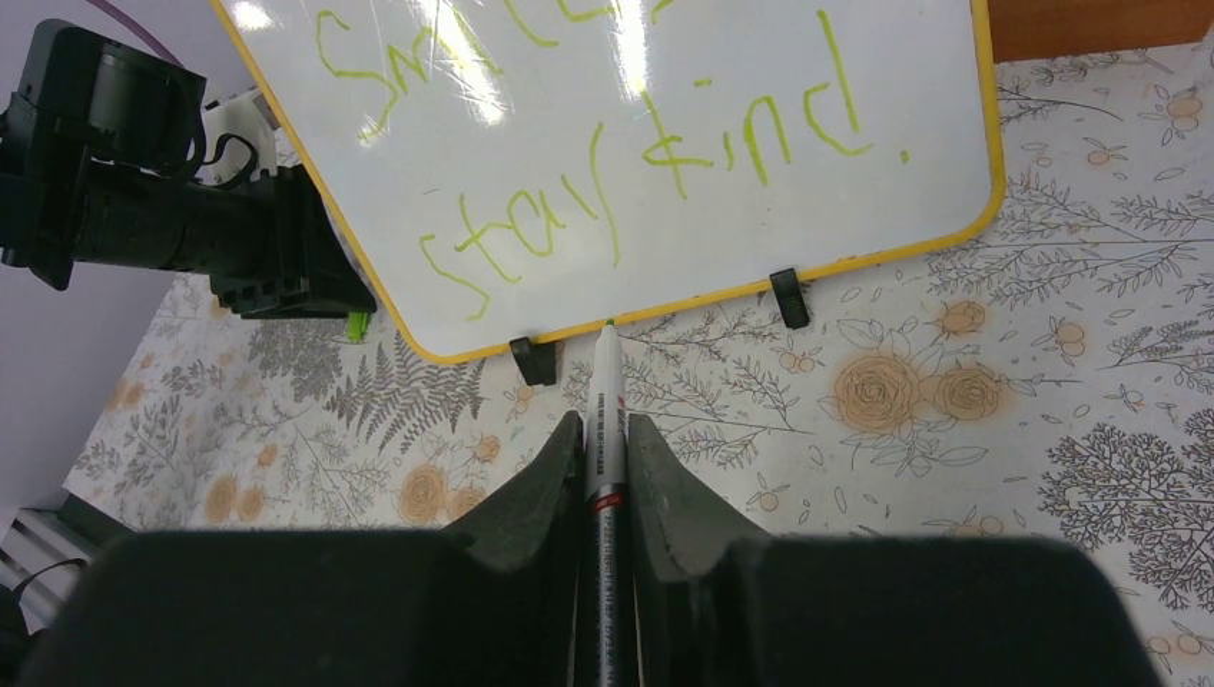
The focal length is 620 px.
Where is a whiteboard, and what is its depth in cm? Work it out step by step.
Pixel: (583, 158)
Edge pixels: (317, 181), (1001, 181)
Span in the image = 1001 - 317 = 684 px
Real span ≈ 36.0 cm
Depth = focal length * real span / span in the image = 620 * 36.0 / 684 = 32.6 cm
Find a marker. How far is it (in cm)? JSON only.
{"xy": [604, 659], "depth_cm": 8.8}
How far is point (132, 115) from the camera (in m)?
0.32
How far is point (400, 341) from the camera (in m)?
0.48
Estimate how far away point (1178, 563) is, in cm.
23.7
